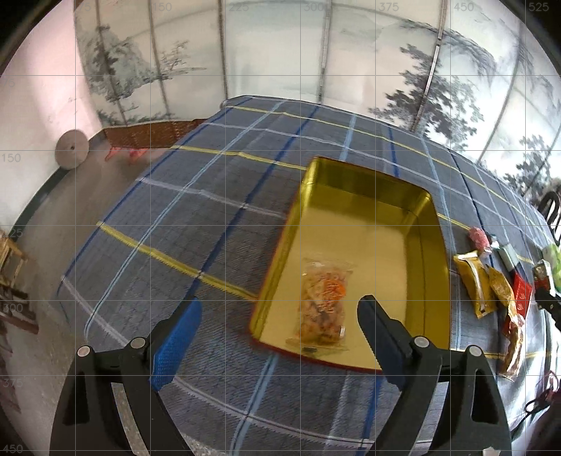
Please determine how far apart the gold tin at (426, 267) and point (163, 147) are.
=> 177.5 centimetres.
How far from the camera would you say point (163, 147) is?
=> 140.7 centimetres.
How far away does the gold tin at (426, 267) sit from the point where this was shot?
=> 21.8 centimetres.
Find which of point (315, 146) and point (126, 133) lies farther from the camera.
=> Point (126, 133).
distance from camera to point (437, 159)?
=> 40.3 centimetres.
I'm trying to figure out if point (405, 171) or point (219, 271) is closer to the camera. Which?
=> Point (219, 271).
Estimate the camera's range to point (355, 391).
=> 15.0 centimetres.
